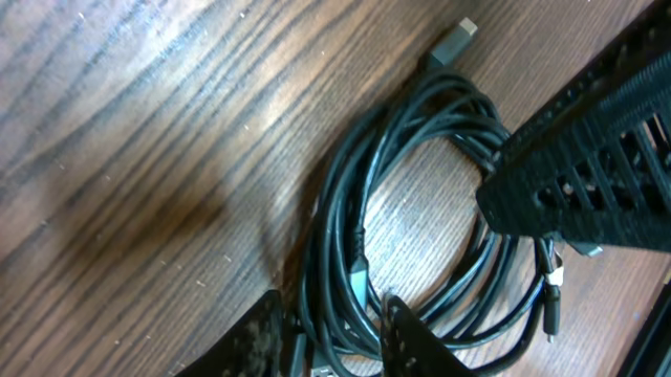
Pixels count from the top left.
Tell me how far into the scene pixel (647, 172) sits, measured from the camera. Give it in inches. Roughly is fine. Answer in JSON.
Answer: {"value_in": 3}
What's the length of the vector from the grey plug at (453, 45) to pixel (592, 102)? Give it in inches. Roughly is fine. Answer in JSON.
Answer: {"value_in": 3}
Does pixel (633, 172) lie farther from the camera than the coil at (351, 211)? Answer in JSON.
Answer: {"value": false}
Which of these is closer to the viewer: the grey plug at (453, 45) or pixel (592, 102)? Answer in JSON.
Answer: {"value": "pixel (592, 102)"}
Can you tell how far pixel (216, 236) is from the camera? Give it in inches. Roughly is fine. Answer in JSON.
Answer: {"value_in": 5}
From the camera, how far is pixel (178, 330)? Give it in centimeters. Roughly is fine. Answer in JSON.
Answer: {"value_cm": 12}
